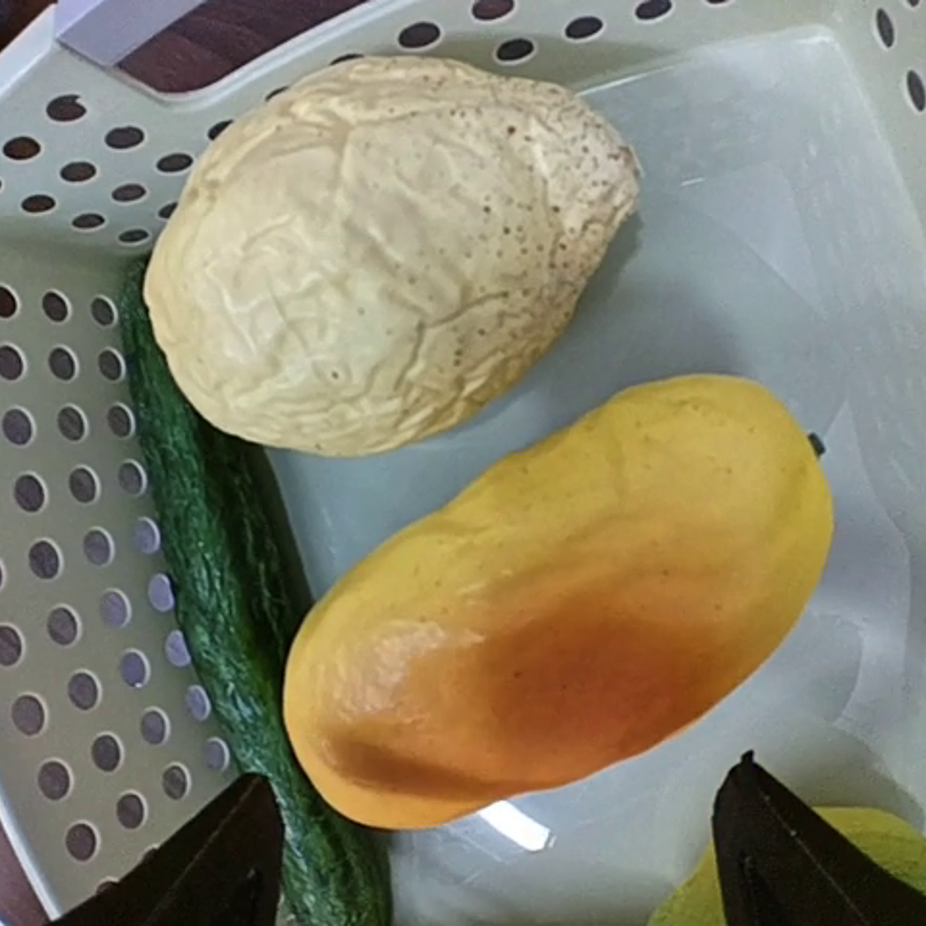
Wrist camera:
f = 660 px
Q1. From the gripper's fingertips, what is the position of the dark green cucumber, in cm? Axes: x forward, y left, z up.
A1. [4.2, 5.7, 2.4]

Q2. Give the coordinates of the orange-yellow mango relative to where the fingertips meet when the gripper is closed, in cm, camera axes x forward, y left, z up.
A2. [-0.7, -0.9, 3.6]

